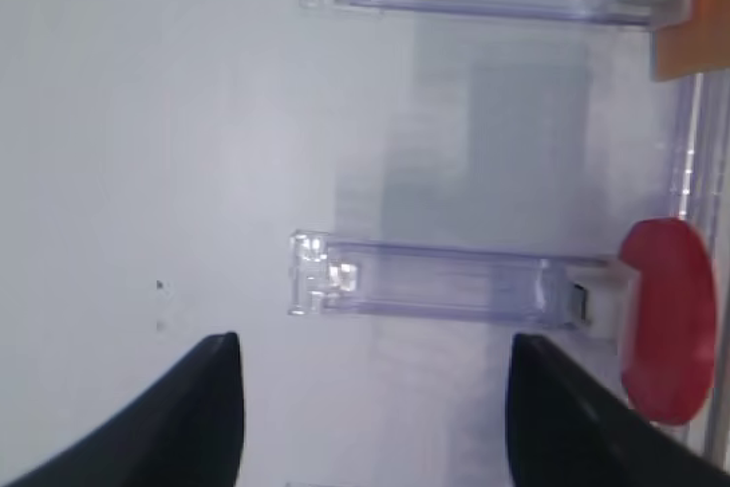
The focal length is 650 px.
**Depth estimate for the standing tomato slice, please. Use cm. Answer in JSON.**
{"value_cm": 24.2}

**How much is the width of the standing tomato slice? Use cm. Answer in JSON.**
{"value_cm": 3.3}

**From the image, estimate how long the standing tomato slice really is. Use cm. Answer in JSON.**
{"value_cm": 7.7}

